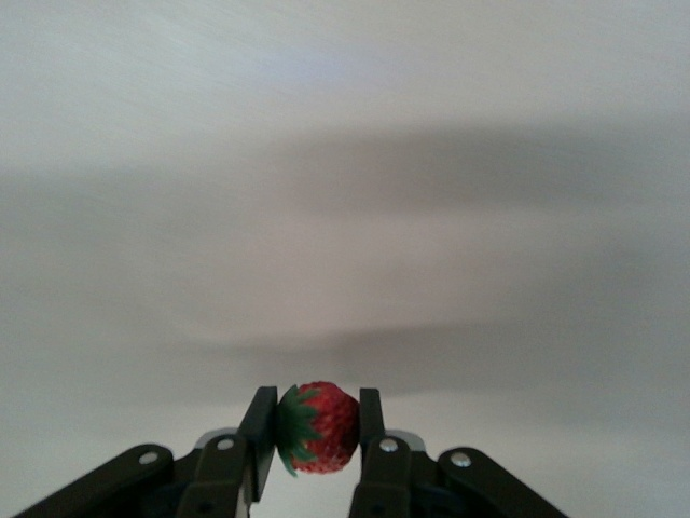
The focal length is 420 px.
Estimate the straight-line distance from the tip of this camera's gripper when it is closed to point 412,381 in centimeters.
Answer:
5.5

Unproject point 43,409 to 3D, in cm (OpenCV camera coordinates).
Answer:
(-15.9, 7.8, 21.6)

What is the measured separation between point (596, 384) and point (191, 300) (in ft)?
0.634

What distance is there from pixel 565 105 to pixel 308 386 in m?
0.137

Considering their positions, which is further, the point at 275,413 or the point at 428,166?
the point at 428,166

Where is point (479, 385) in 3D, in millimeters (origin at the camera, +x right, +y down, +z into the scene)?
(63, 60, 199)

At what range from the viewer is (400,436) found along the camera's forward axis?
144 mm

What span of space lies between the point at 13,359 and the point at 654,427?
12.53 inches

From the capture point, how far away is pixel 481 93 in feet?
0.502

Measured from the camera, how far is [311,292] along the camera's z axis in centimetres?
18.5

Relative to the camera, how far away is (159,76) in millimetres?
156

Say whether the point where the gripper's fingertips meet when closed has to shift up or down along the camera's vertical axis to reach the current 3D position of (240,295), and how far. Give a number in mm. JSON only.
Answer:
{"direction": "up", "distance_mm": 44}

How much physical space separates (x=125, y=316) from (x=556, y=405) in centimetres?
21.0

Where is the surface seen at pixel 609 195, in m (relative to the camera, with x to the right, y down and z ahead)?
(0.104, -0.026, 0.164)

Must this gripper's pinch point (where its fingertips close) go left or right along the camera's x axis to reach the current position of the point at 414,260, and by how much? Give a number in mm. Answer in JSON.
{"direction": "right", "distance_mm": 39}

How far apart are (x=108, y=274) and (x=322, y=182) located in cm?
10.6

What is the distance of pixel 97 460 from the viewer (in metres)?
0.227

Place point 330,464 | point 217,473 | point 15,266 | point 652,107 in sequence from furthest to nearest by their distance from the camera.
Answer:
1. point 15,266
2. point 652,107
3. point 330,464
4. point 217,473

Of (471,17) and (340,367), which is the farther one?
(340,367)

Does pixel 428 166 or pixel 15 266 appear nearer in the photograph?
pixel 428 166

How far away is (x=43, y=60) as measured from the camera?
15.6cm

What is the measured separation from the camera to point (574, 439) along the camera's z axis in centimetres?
20.8

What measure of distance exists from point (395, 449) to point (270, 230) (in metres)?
0.100

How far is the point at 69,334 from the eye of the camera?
0.199 m

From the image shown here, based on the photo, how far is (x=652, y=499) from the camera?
21.9 cm

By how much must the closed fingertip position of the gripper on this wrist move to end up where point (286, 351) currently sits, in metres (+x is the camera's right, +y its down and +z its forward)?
(-0.018, -0.017, 0.033)

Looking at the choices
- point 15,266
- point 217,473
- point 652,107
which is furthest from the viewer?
point 15,266
